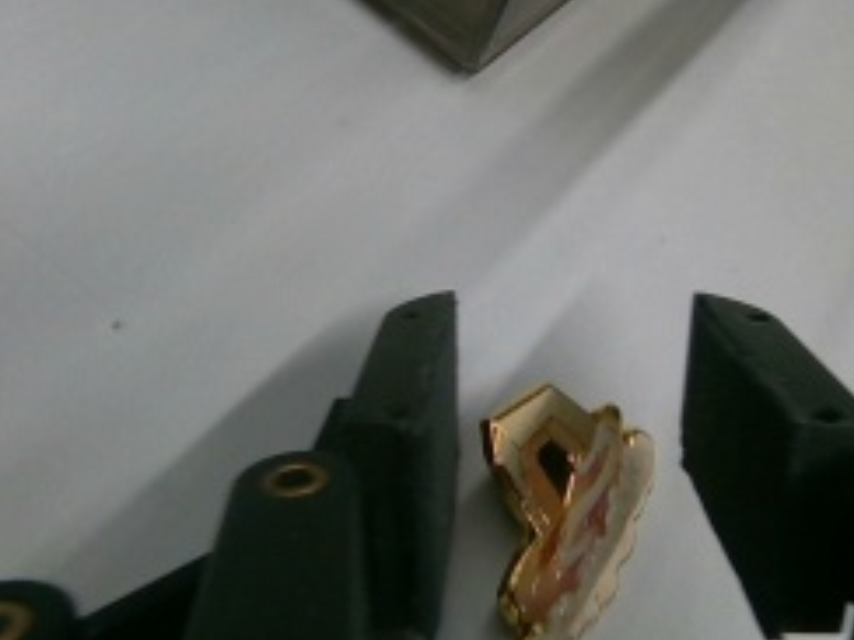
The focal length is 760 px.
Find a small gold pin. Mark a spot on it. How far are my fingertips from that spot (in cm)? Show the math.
Where the fingertips would meet: at (572, 358), depth ≈ 11.4 cm
Small gold pin: at (572, 459), depth ≈ 11.0 cm
Forward = object depth - fingertip depth = 11.0 - 11.4 = -0.4 cm
Right of the fingertips ≈ 0.0 cm
Down from the fingertips ≈ 1.4 cm
Straight-line distance = √(forward² + right² + down²) = √((-0.4)² + 0.0² + 1.4²) = 1.5 cm
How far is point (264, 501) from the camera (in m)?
0.062
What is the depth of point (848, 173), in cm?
18.5
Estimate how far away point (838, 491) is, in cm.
7.1
